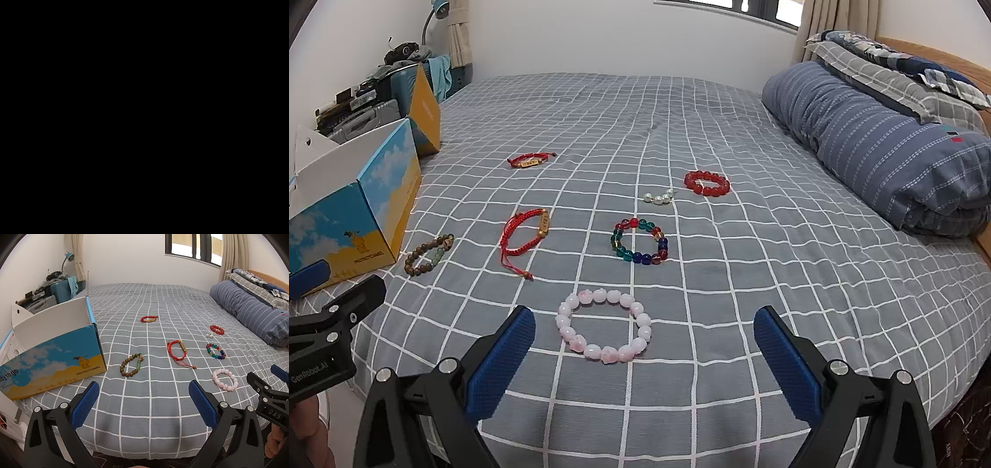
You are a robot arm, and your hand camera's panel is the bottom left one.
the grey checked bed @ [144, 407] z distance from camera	17 cm.
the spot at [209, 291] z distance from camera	104 cm.
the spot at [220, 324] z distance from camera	46 cm.
